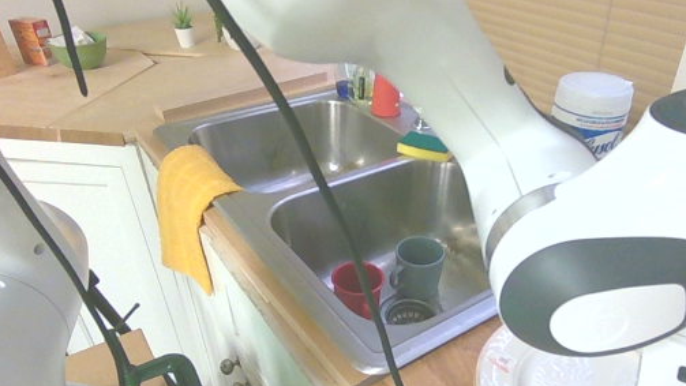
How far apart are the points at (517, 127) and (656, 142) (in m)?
0.106
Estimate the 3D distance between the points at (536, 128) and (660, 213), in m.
0.119
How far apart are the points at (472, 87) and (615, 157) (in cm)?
10.0
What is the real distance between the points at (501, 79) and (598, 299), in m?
0.152
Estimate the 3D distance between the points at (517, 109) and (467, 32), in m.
0.067
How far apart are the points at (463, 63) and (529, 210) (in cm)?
9.9
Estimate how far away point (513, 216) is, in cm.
31.5
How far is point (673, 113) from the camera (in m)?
0.271
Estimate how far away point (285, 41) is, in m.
0.223
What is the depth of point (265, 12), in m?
0.210
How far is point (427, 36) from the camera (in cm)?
29.1
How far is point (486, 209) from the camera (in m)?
0.356
